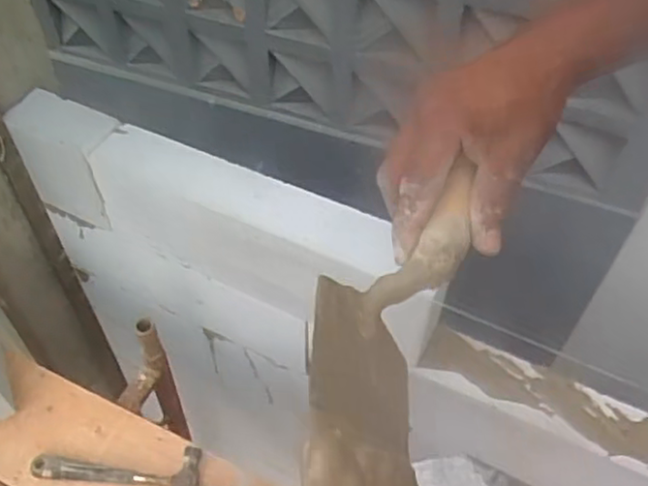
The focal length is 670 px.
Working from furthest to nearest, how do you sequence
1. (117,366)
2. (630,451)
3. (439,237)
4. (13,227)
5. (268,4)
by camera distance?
1. (117,366)
2. (268,4)
3. (13,227)
4. (630,451)
5. (439,237)

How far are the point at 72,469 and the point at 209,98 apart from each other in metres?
1.102

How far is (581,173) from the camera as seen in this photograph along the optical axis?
1483mm

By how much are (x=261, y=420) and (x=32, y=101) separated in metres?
0.919

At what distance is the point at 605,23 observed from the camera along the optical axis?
37.9 cm

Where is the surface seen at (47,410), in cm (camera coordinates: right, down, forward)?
(-46.6, 28.4, 111.2)

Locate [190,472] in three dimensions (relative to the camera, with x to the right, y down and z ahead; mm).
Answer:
(-209, 359, 1040)

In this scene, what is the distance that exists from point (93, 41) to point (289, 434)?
4.054ft

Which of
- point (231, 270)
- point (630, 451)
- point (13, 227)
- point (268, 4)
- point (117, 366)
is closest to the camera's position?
point (630, 451)

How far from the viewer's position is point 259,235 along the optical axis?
1.093 meters

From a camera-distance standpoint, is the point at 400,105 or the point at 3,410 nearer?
the point at 3,410

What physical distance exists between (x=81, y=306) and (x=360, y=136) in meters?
0.816

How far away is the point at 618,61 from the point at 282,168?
4.916ft

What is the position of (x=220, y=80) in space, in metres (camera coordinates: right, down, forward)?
(-0.275, -0.429, 1.777)

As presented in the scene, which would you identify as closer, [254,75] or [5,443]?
[5,443]

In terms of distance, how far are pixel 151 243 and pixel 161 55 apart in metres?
0.775

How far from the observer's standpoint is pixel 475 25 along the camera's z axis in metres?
1.340

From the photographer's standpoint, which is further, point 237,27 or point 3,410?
point 237,27

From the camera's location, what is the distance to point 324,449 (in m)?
0.293

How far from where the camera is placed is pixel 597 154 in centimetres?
142.9

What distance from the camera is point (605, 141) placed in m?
1.403

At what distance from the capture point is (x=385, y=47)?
1.454 metres

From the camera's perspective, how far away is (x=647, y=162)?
56.90 inches
